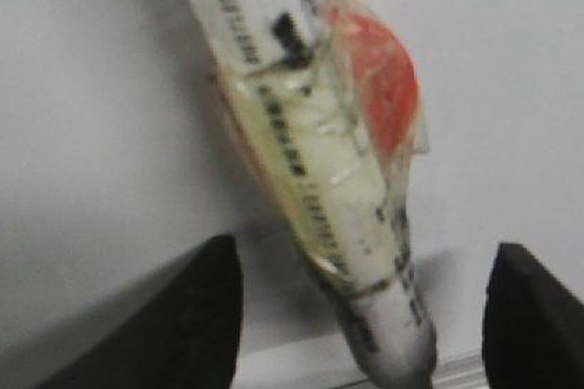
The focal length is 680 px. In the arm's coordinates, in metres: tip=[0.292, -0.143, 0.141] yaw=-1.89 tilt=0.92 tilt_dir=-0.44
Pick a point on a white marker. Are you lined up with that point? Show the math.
White marker: at (325, 177)
Going straight down, the gripper lands at: (363, 288)
Error right in the picture ≈ -0.012 m
Error up in the picture ≈ 0.005 m
Picture right, in the arm's axes = (cos(yaw), sin(yaw)) = (cos(-1.89), sin(-1.89)) = (-0.314, -0.949)
Picture up, in the arm's axes = (-sin(yaw), cos(yaw)) = (0.949, -0.314)
Move = error right · picture right + error up · picture up = -0.012 · (-0.314, -0.949) + 0.005 · (0.949, -0.314) = (0.009, 0.010) m
New position = tip + move = (0.292, -0.143) + (0.009, 0.010) = (0.301, -0.133) m
Distance to move = √(0.009² + 0.010²) = 0.013 m
Lined up (within 0.02 m)? 0.013 < 0.02, so yes
